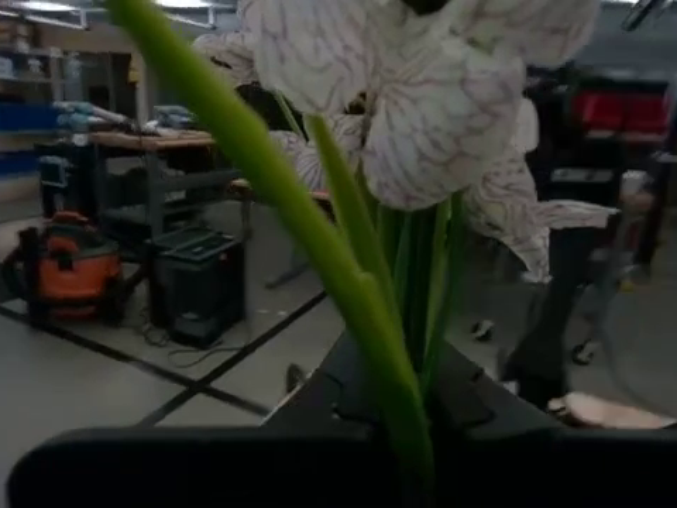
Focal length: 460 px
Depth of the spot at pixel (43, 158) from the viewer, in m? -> 3.827m
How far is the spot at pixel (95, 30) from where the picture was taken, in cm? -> 457.9cm
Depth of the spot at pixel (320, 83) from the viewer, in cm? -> 7.2cm
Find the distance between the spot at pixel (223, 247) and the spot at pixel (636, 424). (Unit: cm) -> 224.9cm
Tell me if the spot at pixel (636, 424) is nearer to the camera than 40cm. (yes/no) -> no
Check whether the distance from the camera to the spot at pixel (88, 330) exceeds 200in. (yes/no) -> no
